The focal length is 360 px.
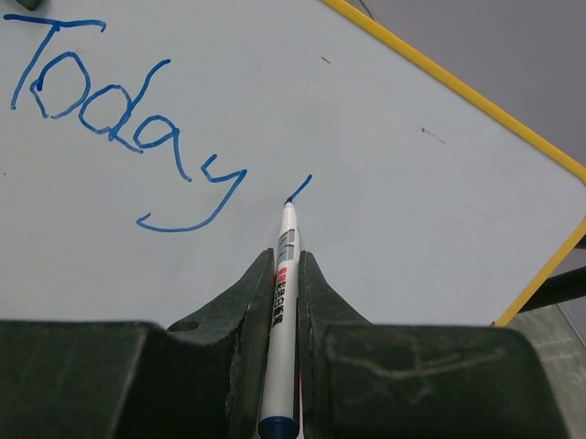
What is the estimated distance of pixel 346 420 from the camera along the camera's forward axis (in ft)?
0.10

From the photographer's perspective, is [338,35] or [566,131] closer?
[338,35]

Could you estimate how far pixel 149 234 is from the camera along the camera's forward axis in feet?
0.70

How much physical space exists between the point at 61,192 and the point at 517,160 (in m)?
0.26

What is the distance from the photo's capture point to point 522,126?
19.2 cm

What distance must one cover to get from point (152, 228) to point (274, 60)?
0.12 meters

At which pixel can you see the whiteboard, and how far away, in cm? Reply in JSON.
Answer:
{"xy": [394, 184], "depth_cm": 20.5}

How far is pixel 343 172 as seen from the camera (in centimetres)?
20.4

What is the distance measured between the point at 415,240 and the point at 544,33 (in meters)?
0.40

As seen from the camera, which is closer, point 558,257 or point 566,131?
point 558,257

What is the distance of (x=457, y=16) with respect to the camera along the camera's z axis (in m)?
0.52

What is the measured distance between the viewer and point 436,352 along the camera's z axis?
0.03m

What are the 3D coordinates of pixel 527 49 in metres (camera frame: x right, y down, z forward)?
(0.291, -0.215, 0.454)

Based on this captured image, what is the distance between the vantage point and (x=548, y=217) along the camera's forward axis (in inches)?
8.09

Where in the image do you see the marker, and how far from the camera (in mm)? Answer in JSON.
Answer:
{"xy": [288, 233], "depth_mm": 166}

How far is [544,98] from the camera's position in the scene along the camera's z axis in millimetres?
452

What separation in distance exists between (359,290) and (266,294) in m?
0.12

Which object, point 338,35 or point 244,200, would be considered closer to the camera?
point 338,35

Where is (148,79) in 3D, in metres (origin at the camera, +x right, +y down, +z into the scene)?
(-0.082, -0.075, 0.194)
